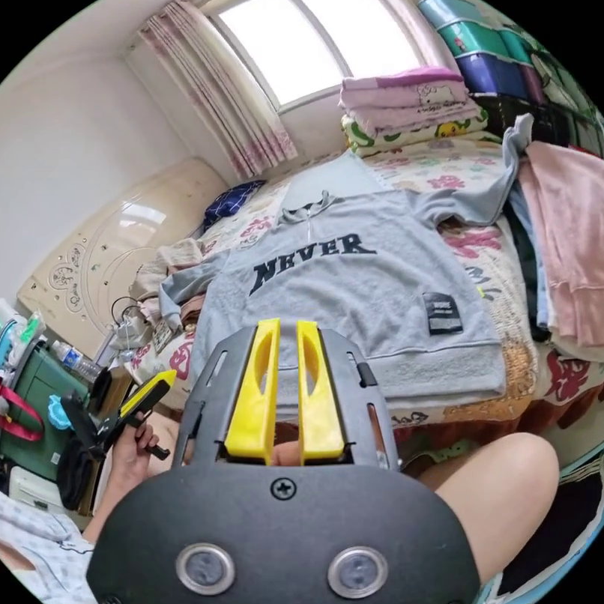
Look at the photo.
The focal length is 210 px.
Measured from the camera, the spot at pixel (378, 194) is 780 mm away.
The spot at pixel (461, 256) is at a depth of 459 mm.
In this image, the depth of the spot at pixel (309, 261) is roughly 640 mm.
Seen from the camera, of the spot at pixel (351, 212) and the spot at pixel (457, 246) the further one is the spot at pixel (351, 212).
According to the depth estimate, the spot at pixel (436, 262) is 438 mm from the camera.
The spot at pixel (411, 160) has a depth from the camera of 1021 mm.
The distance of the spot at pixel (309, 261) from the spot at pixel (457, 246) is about 432 mm.
